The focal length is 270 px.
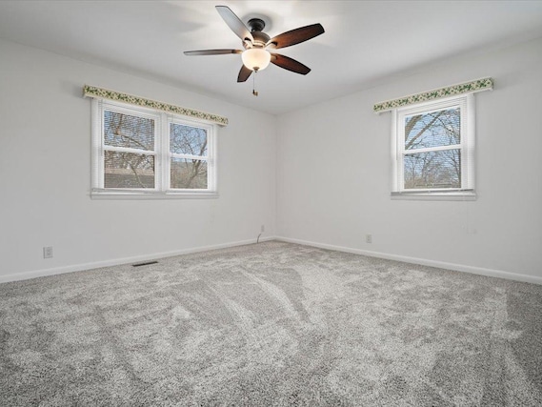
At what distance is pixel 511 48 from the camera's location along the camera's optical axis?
9.62ft

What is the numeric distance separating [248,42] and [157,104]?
198 cm

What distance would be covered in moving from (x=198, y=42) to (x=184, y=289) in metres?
2.56

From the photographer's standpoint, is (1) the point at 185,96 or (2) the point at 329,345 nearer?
(2) the point at 329,345

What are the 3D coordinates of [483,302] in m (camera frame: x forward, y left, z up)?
(2.28, -1.78, -0.83)

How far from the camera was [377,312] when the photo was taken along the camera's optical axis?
81.9 inches

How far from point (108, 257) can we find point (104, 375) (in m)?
2.49

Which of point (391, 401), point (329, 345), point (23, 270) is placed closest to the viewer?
point (391, 401)

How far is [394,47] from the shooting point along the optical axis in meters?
2.96

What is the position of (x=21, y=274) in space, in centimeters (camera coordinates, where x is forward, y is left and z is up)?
(287, 268, -76)

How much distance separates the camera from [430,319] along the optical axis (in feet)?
6.42

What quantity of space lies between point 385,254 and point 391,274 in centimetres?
90

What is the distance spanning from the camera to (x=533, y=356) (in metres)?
1.51

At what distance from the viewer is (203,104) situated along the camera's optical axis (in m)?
4.41

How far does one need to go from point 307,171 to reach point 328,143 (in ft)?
2.08

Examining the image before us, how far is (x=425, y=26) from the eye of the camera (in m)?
2.58

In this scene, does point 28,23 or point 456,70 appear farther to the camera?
point 456,70

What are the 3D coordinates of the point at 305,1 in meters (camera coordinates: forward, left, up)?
(2.26, -0.29, 1.69)

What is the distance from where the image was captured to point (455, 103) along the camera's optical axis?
3.32m

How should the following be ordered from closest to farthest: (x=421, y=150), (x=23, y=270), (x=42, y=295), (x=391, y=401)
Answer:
1. (x=391, y=401)
2. (x=42, y=295)
3. (x=23, y=270)
4. (x=421, y=150)

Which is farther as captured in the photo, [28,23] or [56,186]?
[56,186]

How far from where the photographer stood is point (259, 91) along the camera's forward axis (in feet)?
13.9

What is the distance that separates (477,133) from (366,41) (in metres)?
1.68
